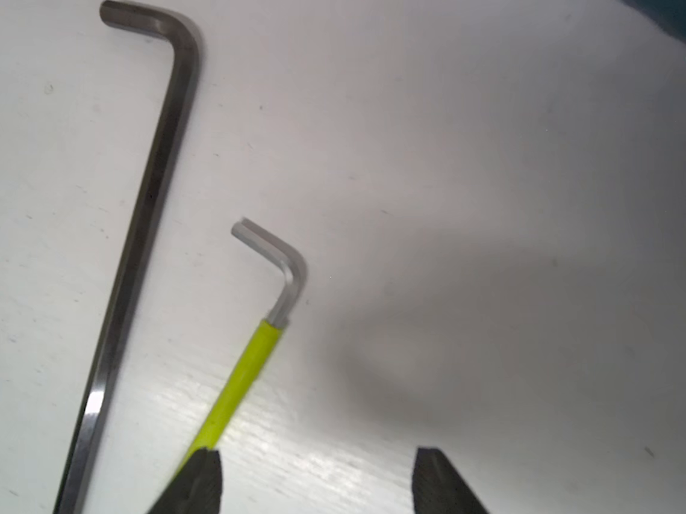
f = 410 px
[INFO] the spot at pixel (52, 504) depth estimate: 15 cm
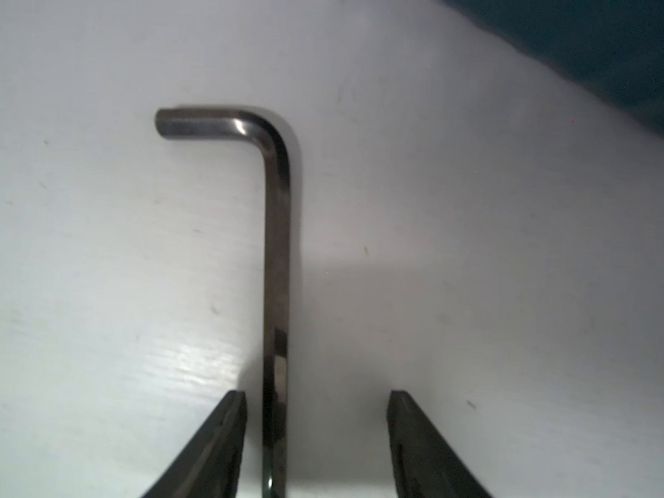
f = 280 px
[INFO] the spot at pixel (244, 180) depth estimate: 9 cm
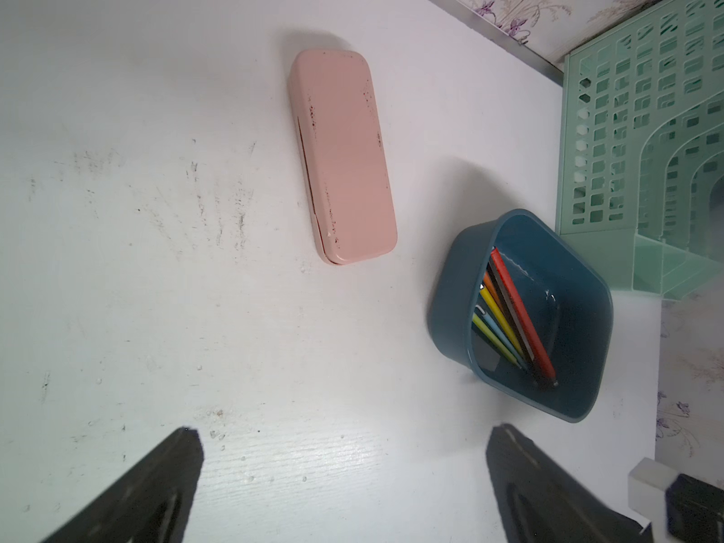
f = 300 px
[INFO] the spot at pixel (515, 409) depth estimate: 41 cm
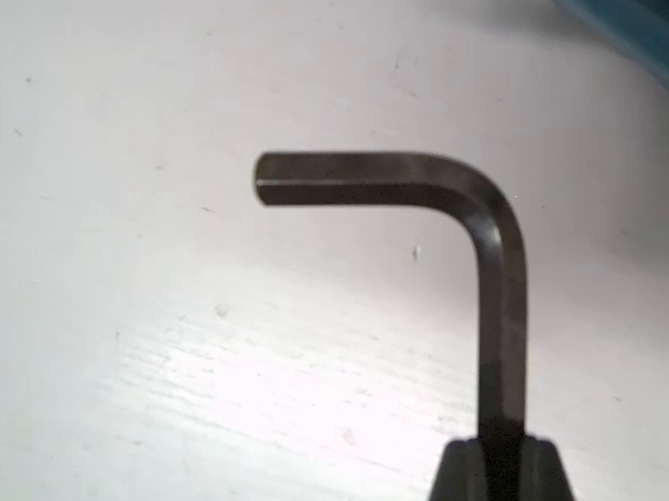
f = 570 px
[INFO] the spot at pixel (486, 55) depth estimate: 14 cm
